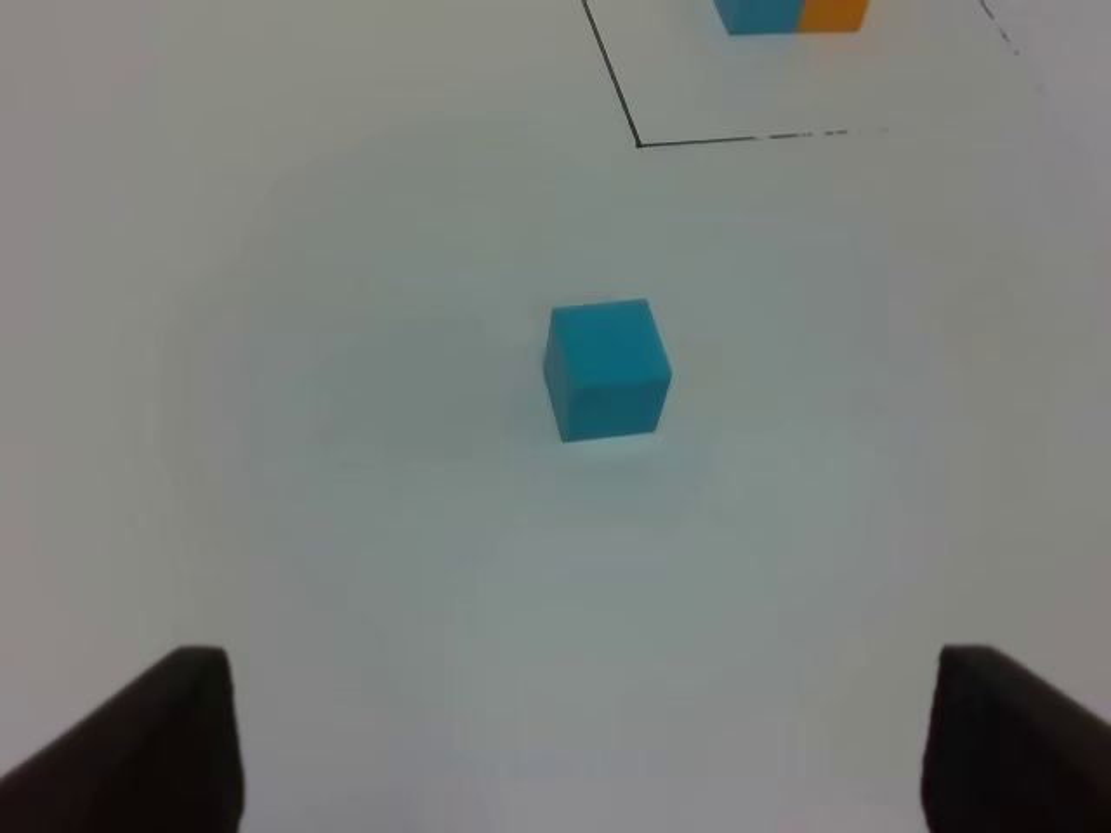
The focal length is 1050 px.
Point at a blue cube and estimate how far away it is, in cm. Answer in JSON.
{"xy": [606, 368], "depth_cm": 36.6}
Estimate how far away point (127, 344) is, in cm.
39.4
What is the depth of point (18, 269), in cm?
40.9
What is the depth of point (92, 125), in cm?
46.3
